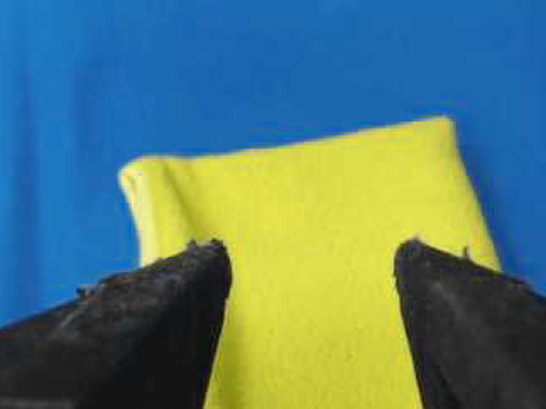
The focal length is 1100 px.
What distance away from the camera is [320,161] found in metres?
0.46

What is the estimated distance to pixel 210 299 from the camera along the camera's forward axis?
0.14m

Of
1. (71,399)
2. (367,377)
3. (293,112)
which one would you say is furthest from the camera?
(293,112)

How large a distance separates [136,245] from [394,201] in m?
0.11

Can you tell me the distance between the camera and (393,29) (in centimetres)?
52.6

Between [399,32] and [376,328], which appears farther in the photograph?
[399,32]

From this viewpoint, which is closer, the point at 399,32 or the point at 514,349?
the point at 514,349

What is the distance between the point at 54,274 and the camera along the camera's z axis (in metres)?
0.45

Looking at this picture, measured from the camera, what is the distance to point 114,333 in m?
0.11

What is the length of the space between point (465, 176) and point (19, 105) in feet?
0.69

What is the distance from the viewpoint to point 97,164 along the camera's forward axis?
48.5cm

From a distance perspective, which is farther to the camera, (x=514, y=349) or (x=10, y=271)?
(x=10, y=271)

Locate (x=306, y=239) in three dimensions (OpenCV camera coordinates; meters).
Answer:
(0.013, 0.014, 0.429)

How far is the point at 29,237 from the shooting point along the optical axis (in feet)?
1.51

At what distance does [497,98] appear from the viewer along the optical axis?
1.609ft

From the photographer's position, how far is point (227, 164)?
45.2 cm

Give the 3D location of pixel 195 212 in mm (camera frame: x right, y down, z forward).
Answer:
(-30, 3, 433)

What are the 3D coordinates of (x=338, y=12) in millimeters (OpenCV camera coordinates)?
(32, -94, 538)

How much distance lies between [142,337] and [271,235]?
1.051 feet

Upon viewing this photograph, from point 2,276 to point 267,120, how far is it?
0.439 feet

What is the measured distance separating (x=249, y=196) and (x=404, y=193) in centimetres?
6.3

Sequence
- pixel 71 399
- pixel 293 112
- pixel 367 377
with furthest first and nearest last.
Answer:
pixel 293 112 > pixel 367 377 > pixel 71 399

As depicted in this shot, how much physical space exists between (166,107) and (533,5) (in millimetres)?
184
